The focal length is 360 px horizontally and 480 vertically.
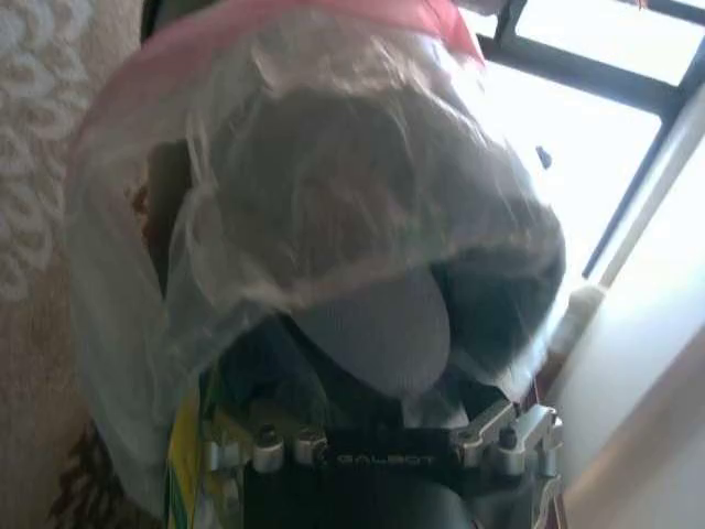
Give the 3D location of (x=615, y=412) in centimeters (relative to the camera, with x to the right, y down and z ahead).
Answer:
(180.9, 75.7, 248.1)

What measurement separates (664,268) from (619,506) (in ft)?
4.21

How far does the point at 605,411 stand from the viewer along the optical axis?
2.58m

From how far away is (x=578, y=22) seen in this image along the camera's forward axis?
97.36 inches

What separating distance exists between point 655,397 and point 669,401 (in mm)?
80

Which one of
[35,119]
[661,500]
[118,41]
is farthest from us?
[661,500]

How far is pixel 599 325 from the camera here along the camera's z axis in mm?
2926

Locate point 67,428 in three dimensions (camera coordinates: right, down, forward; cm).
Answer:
(-44.0, 18.3, 54.4)

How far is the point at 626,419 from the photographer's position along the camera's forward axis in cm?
239.1

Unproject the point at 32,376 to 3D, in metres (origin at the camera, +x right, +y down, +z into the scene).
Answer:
(-0.425, 0.107, 0.469)

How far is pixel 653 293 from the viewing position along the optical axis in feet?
7.90

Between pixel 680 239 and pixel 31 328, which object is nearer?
pixel 31 328

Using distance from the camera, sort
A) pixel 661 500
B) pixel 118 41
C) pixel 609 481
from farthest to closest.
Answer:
pixel 609 481, pixel 661 500, pixel 118 41

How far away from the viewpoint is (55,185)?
0.44 m

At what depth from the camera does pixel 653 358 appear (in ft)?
7.42

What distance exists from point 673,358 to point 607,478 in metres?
0.93

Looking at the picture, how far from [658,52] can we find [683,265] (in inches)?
44.21

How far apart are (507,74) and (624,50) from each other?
0.76m

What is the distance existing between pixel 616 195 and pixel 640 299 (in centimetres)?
78.3

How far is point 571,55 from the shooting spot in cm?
257.4

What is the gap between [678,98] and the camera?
2.55 meters

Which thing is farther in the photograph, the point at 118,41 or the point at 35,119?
the point at 118,41

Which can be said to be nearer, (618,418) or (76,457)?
(76,457)
